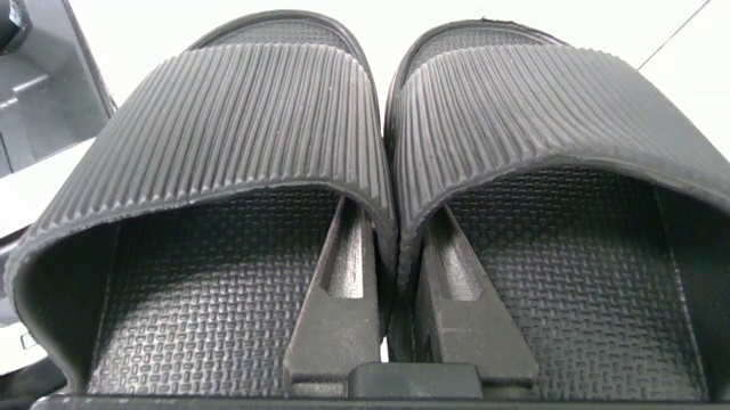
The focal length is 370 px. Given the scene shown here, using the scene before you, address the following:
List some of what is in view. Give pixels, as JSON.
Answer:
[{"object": "black slippers", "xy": [251, 136]}]

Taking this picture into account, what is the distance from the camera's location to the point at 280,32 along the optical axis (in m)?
0.155

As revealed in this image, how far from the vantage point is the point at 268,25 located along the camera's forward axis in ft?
0.525
